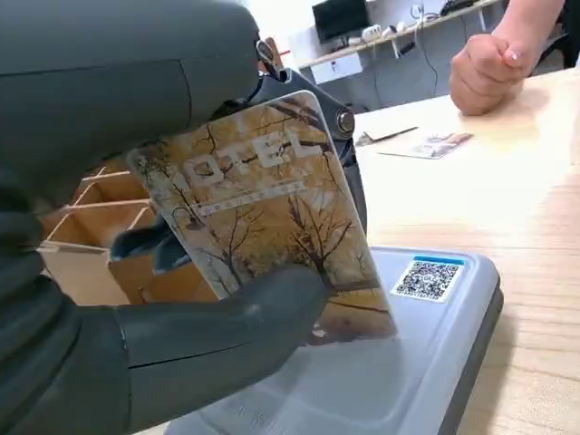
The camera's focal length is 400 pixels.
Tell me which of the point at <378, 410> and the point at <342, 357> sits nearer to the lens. The point at <378, 410>.
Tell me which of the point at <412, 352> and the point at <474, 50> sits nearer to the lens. The point at <412, 352>.
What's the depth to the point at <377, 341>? 14.8 centimetres.
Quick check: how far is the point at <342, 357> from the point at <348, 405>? 2.1 centimetres.
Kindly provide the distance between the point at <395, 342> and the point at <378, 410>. 2.9 centimetres.
